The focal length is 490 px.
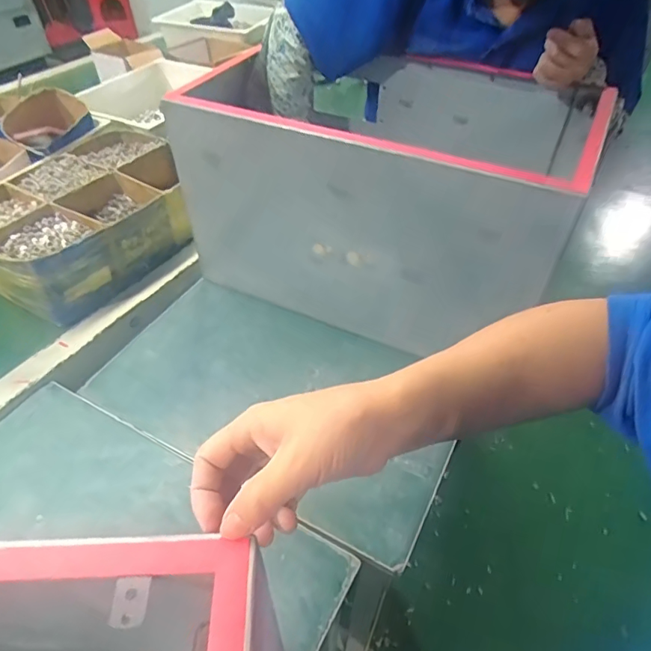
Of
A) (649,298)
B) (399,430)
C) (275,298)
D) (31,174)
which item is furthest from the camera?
(31,174)

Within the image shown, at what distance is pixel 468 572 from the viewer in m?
1.23

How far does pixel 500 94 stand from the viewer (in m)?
0.72

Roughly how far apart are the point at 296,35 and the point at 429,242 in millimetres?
391

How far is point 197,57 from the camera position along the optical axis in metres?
1.63

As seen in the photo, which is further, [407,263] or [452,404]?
[407,263]

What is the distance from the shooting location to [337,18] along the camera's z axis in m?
0.89

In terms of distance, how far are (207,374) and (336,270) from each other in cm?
24.6

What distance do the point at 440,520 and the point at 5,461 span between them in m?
1.04

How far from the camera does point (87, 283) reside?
766mm

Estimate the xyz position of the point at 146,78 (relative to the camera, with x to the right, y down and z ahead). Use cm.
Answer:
(-50.2, -69.0, 136.6)

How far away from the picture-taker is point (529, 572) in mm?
1251

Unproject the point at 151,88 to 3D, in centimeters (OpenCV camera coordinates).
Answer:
(-49.2, -67.0, 138.0)

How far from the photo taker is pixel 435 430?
0.27 m

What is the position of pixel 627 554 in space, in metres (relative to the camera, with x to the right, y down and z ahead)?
(0.779, 0.590, 1.259)

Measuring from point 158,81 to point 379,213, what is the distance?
108.5 cm

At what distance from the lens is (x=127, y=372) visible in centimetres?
71.4

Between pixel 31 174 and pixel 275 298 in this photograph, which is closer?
pixel 275 298

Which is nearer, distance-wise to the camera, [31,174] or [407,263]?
[407,263]

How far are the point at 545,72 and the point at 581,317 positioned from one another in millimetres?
481

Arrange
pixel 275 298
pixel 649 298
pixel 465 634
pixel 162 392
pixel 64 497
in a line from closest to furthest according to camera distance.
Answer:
1. pixel 649 298
2. pixel 64 497
3. pixel 162 392
4. pixel 275 298
5. pixel 465 634

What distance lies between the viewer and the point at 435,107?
0.81 metres

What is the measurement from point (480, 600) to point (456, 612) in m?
0.07
